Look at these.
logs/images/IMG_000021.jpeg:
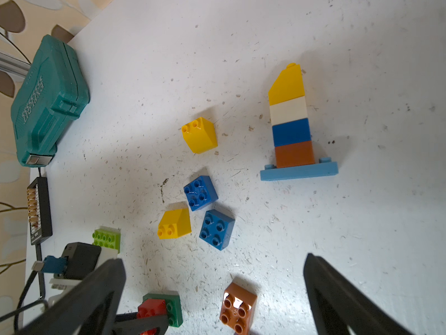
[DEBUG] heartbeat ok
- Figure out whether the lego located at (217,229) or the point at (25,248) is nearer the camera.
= lego located at (217,229)
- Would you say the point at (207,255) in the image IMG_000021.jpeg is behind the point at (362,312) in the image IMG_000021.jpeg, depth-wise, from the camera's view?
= Yes.
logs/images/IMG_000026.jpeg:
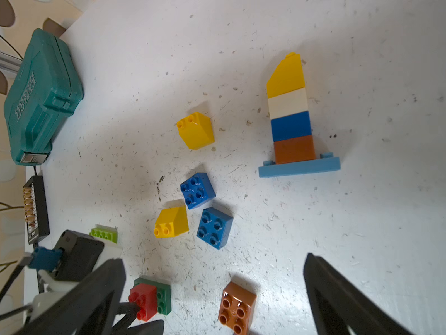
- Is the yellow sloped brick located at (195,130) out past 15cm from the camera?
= Yes.
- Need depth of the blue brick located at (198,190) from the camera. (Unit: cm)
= 21.8
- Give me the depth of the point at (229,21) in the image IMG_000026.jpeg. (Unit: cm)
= 23.9
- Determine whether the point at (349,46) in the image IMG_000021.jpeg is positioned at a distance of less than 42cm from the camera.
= Yes.
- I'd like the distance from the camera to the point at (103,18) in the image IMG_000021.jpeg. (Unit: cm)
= 39.3
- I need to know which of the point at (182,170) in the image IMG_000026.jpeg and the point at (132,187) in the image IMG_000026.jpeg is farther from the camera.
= point at (132,187) in the image IMG_000026.jpeg
